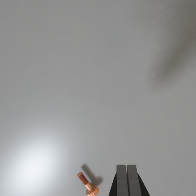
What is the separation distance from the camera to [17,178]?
22.3 centimetres

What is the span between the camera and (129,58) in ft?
0.58

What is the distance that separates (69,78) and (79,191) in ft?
0.44

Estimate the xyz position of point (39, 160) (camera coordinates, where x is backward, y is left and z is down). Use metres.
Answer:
(-0.214, 0.065, 0.069)

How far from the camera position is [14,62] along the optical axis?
186 mm

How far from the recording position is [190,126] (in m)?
0.19

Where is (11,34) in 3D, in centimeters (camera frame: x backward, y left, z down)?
(-17.9, 7.8, -5.8)

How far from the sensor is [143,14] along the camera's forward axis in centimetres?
16.5

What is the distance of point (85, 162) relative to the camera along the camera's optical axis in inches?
8.33

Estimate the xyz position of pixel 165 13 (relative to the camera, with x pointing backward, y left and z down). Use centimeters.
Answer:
(-16.3, -6.1, -7.7)

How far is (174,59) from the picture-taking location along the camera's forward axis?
0.17m

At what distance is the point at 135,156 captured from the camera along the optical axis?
0.674 ft

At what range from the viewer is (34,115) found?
0.20 meters
